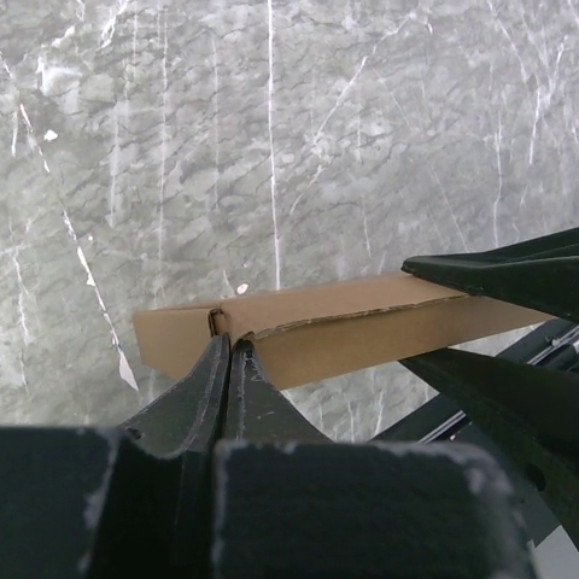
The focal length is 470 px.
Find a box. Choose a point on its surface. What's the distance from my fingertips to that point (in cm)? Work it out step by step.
Where the fingertips would meet: at (234, 348), depth ≈ 14.9 cm
Box: at (311, 334), depth ≈ 16.3 cm
Forward = object depth - fingertip depth = 16.3 - 14.9 = 1.4 cm
Right of the fingertips ≈ 2.6 cm
Down from the fingertips ≈ -0.3 cm
Straight-line distance = √(forward² + right² + down²) = √(1.4² + 2.6² + (-0.3)²) = 3.0 cm
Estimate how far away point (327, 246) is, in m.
0.334
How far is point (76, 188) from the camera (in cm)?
26.7
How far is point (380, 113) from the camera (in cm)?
36.7
